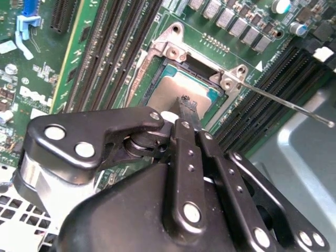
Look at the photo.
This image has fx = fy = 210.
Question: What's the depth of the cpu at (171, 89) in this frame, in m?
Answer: 0.152 metres

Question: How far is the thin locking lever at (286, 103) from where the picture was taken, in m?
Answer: 0.111 metres

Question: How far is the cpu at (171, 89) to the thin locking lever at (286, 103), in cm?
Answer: 7.6 centimetres

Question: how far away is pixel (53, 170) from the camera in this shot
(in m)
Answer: 0.066 metres

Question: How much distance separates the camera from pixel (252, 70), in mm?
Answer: 152 millimetres

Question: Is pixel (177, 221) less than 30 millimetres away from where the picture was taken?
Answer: no

